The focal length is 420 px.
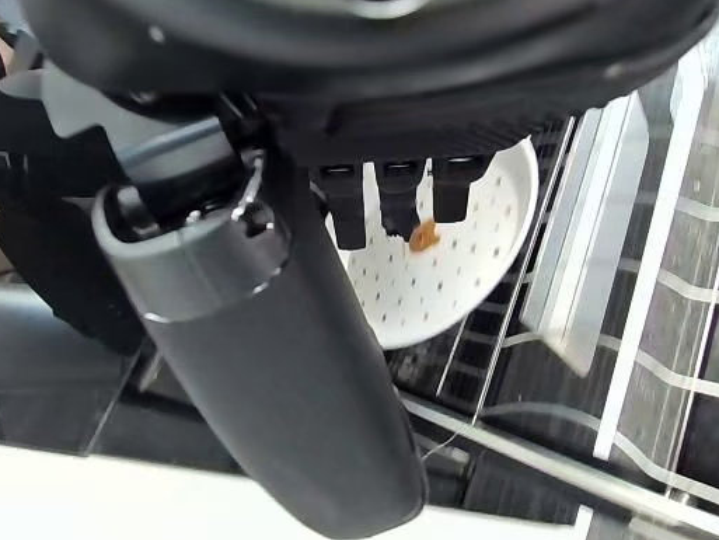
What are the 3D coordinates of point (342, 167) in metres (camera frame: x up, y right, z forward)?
(0.027, -0.005, 0.112)

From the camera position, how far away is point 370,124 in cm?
6.5

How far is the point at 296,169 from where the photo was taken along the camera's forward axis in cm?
7.4

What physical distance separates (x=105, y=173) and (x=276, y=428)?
110 millimetres

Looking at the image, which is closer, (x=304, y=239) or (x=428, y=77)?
(x=428, y=77)

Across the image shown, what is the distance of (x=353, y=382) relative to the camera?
8.8cm

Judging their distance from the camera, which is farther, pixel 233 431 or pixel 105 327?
pixel 105 327

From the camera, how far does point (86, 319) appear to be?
15.0cm

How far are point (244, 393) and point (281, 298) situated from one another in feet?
0.07

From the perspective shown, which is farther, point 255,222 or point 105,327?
point 105,327

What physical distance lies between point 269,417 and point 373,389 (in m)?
0.02

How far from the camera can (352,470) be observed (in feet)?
0.32

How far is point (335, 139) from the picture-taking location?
7.0 centimetres

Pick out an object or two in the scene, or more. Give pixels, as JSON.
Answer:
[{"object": "white perforated plate", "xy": [454, 271]}]

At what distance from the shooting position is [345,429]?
9.1 centimetres

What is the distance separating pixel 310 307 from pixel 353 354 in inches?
0.70

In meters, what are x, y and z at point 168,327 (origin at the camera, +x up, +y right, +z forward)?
(-0.009, -0.030, 0.066)

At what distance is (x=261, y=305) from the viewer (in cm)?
6.8
